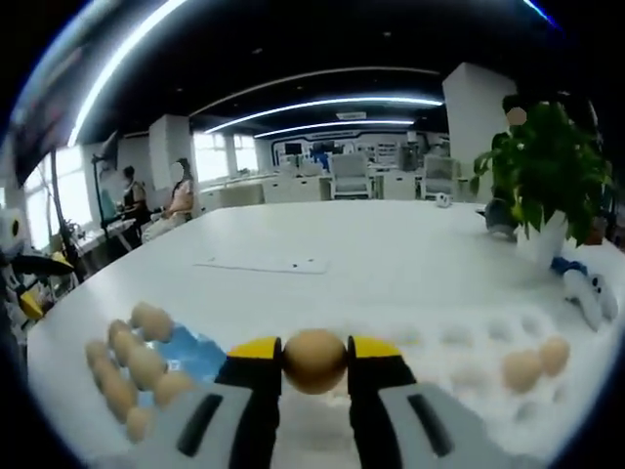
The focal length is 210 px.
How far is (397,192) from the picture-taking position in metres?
2.17

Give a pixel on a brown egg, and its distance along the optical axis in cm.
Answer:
(314, 361), 9.0 cm

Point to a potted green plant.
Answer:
[545,166]

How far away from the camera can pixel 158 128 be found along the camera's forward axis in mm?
2748

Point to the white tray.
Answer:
[488,342]

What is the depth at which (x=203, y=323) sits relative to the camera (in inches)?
8.77

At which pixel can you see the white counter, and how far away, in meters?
[371,244], 0.410 meters

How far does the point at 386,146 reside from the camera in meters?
5.43

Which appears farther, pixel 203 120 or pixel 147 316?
pixel 203 120

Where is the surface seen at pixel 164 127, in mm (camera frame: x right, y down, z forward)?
(-2951, -2243, 2736)

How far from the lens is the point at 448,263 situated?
0.988 feet

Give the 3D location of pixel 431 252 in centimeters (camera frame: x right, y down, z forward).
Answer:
(22.2, 2.1, 34.8)

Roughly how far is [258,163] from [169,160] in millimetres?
3068

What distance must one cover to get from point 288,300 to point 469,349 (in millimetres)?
230

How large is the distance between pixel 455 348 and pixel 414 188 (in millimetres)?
2291

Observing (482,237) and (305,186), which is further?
(305,186)

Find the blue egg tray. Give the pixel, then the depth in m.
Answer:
(195,354), 0.153 m

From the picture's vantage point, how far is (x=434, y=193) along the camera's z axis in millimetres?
2056

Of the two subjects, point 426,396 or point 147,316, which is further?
point 147,316

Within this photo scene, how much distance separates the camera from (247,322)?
227mm

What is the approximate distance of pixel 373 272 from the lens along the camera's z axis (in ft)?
1.02

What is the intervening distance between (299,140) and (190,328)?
20.617 ft
